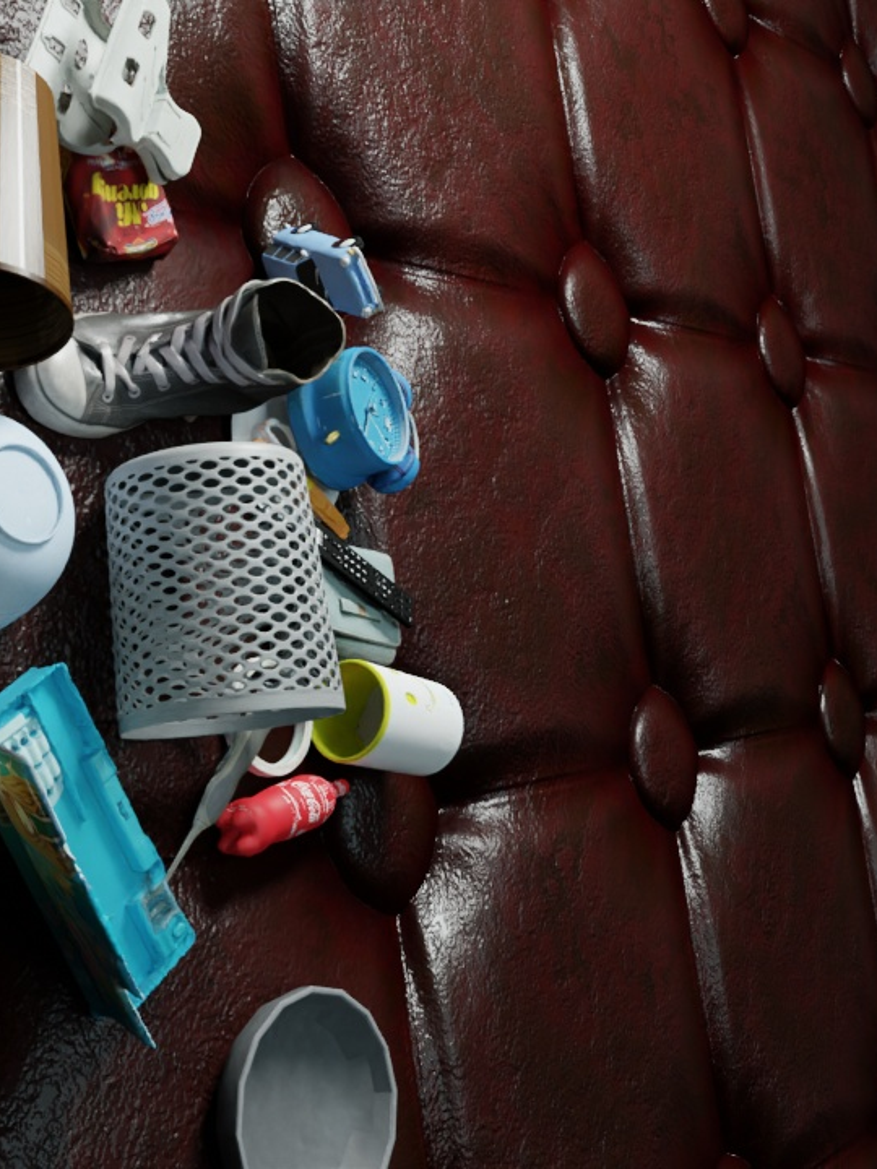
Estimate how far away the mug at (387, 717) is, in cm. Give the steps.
Edge pixels: (316, 721), (455, 756)
Physical size parallel to the image plane ≈ 11.6 cm
Size in pixels = √((455 − 316)² + (756 − 721)²) = 143 px
Focal length ≈ 1490 px
Distance = focal length × physical size ÷ size in pixels = 1490 × 11.6 ÷ 143 = 120.9 cm
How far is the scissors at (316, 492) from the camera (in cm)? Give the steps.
Edge pixels: (263, 422), (350, 532)
Physical size parallel to the image plane ≈ 11.5 cm
Size in pixels = √((350 − 263)² + (532 − 422)²) = 140 px
Distance = focal length × physical size ÷ size in pixels = 1490 × 11.5 ÷ 140 = 122.4 cm
